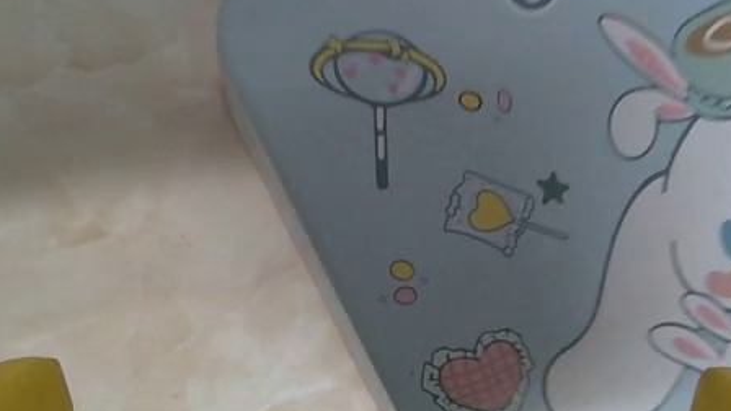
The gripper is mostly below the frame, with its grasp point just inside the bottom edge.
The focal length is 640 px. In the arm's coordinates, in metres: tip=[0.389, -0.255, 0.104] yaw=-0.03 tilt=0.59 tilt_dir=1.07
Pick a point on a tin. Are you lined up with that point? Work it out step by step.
Tin: at (518, 173)
Going straight down, the gripper lands at: (362, 377)
Gap right in the picture ≈ 0.027 m
Gap up in the picture ≈ 0.033 m
Picture right, in the arm's axes = (cos(yaw), sin(yaw)) = (cos(-0.03), sin(-0.03)) = (1.000, -0.030)
Picture up, in the arm's axes = (-sin(yaw), cos(yaw)) = (0.030, 1.000)
Move = gap right * picture right + gap up * picture up = 0.027 * (1.000, -0.030) + 0.033 * (0.030, 1.000) = (0.028, 0.032) m
New position = tip + move = (0.389, -0.255) + (0.028, 0.032) = (0.417, -0.223) m
Distance to move = sqrt(0.028^2 + 0.032^2) = 0.043 m
Lined up (within 0.02 m)? 0.043 >= 0.02, so no
